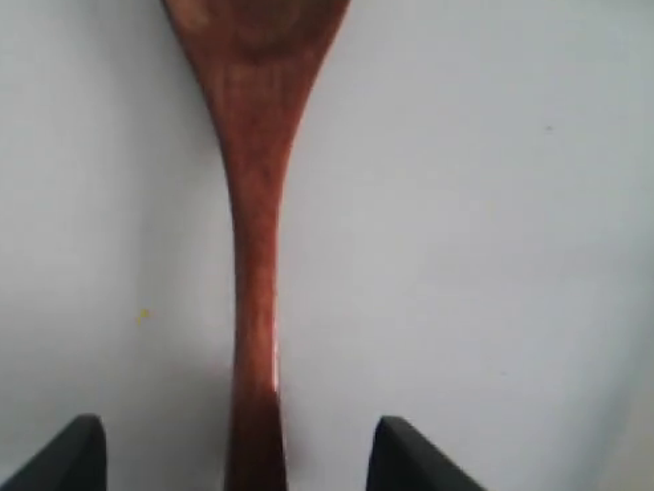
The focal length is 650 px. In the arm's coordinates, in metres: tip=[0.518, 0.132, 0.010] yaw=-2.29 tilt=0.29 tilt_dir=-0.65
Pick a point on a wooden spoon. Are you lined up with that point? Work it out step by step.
Wooden spoon: at (256, 51)
Where the gripper would land: (241, 463)
Error right in the picture: about 0.001 m
Error up in the picture: about 0.074 m
Picture right, in the arm's axes = (cos(yaw), sin(yaw)) = (cos(-2.29), sin(-2.29)) = (-0.659, -0.752)
Picture up, in the arm's axes = (-sin(yaw), cos(yaw)) = (0.752, -0.659)
Move = error right * picture right + error up * picture up = 0.001 * (-0.659, -0.752) + 0.074 * (0.752, -0.659) = (0.055, -0.050) m
Target = tip + move = (0.518, 0.132) + (0.055, -0.050) = (0.573, 0.082) m
Distance to move = sqrt(0.055^2 + (-0.050)^2) = 0.074 m
Lined up (within 0.02 m)? 0.074 >= 0.02, so no
